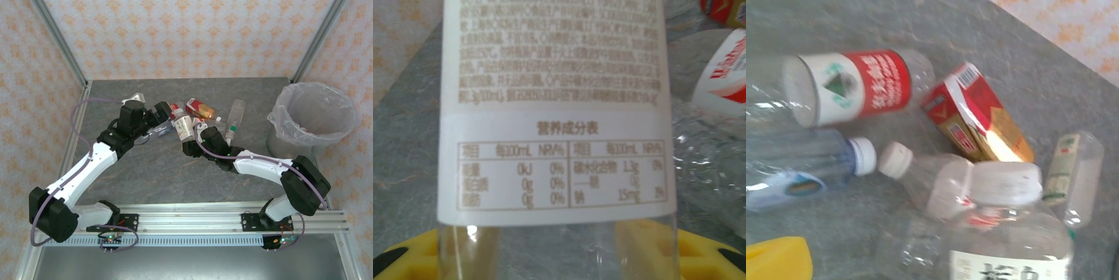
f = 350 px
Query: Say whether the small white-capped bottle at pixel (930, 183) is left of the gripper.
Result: Yes
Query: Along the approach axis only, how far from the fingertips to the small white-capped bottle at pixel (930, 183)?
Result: Approx. 20 cm
